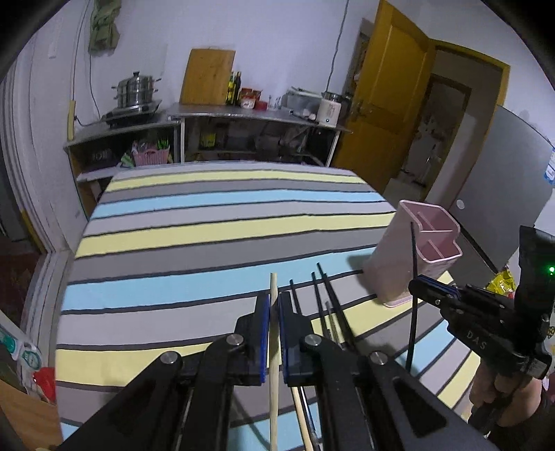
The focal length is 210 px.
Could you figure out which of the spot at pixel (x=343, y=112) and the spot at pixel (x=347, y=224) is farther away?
the spot at pixel (x=343, y=112)
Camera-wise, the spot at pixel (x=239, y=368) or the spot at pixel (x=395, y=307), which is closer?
the spot at pixel (x=239, y=368)
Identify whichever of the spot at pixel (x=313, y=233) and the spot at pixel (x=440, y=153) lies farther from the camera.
the spot at pixel (x=440, y=153)
